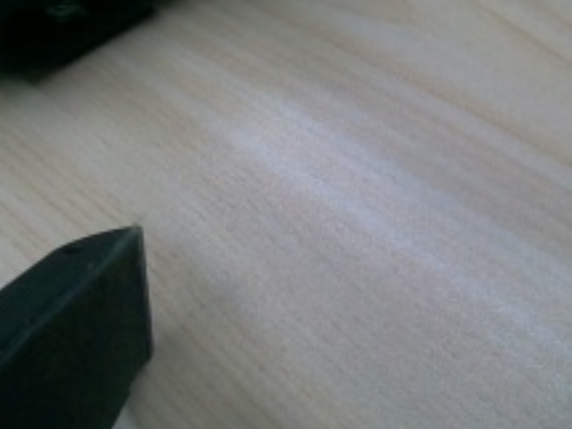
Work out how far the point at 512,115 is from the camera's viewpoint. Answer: 11.5 cm
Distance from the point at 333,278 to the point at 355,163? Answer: 2.4 cm
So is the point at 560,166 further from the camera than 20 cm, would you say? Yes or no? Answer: No
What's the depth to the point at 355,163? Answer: 11.5 cm
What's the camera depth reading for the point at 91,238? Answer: 8.0 cm
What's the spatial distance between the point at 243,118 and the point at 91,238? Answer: 5.2 cm
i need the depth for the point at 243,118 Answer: 12.3 cm
